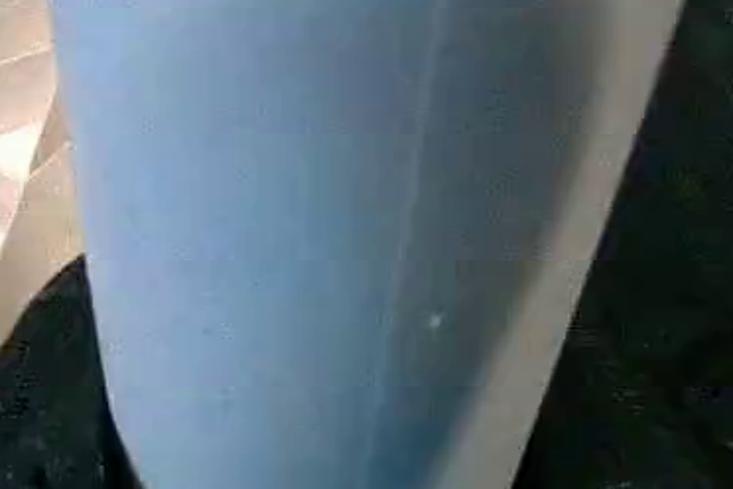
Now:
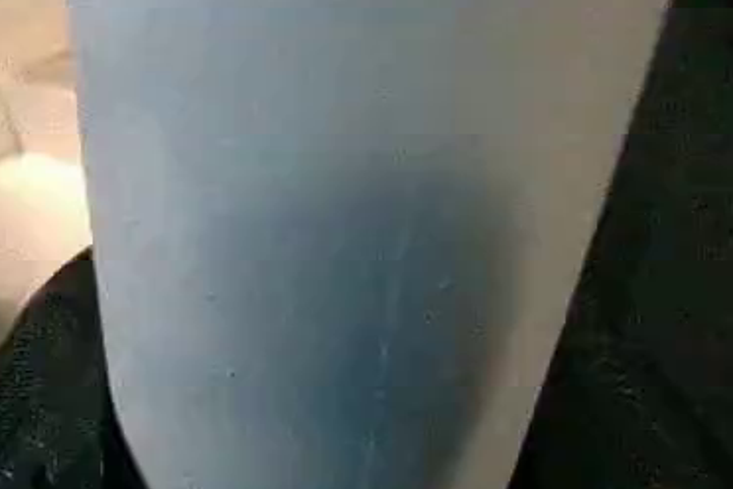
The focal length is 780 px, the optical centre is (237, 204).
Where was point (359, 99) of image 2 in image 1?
out of view
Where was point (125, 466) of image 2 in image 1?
on the gripper
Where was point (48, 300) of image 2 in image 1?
on the gripper
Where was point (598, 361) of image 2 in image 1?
on the gripper
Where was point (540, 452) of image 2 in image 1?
on the gripper
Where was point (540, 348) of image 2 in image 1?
on the gripper
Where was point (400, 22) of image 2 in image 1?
out of view
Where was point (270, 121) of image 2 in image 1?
out of view
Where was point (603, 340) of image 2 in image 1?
on the gripper
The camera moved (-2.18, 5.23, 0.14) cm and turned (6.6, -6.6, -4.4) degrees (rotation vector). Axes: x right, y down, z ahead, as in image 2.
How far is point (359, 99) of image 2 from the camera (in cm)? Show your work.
In image 1: out of view, so can't triangulate
Depth ≈ 4.6 cm
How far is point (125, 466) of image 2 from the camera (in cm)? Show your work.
In image 1: it moves with the camera, so can't triangulate
Depth ≈ 7.2 cm
